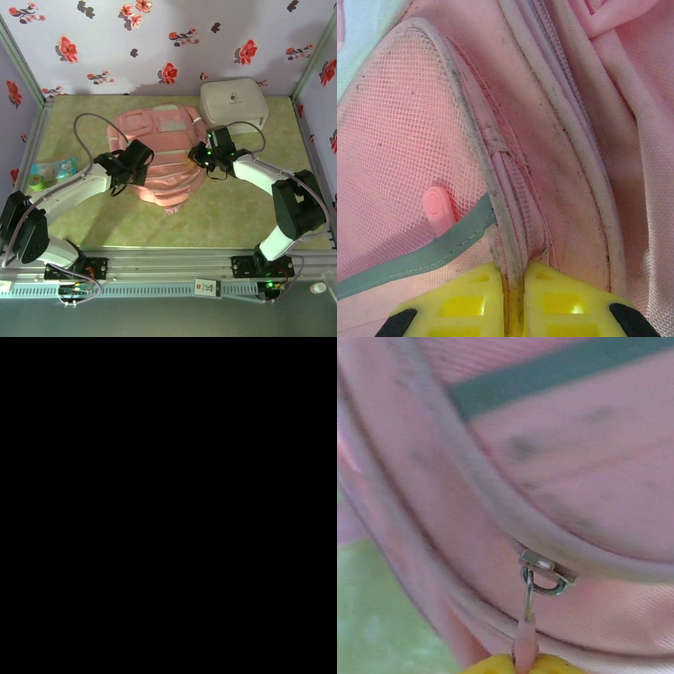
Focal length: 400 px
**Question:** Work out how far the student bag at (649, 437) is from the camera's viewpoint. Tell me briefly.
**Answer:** Roughly 97 millimetres.

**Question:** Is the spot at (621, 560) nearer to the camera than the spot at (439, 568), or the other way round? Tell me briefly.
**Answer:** The spot at (621, 560) is nearer the lens.

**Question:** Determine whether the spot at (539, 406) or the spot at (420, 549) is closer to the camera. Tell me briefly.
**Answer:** The closer one is the spot at (539, 406).

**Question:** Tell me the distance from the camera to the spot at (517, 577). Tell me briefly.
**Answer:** Estimated at 115 millimetres.

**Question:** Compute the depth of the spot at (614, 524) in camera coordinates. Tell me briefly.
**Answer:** Maybe 96 millimetres.

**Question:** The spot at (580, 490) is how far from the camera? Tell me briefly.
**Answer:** The depth is 97 millimetres.

